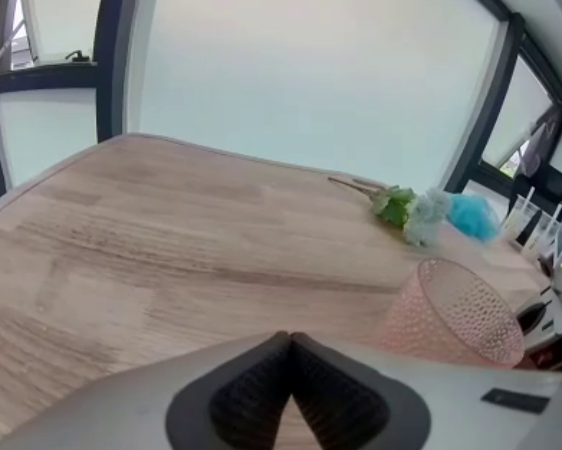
(1) Along the viewing direction, how far away is the spot at x=270, y=288? Round it.
Solution: roughly 20 cm
(2) Along the viewing direction, how far away is the spot at x=324, y=252? Round it.
Solution: roughly 26 cm
(3) Along the viewing direction, how far away is the spot at x=250, y=20? Round it.
Solution: roughly 59 cm
(4) Along the viewing direction, how far away is the spot at x=446, y=160? Round it.
Solution: roughly 96 cm
(5) Along the viewing direction, how far away is the spot at x=398, y=285? Round it.
Solution: roughly 24 cm
(6) Along the viewing direction, how far away is the spot at x=476, y=191? Round it.
Solution: roughly 105 cm
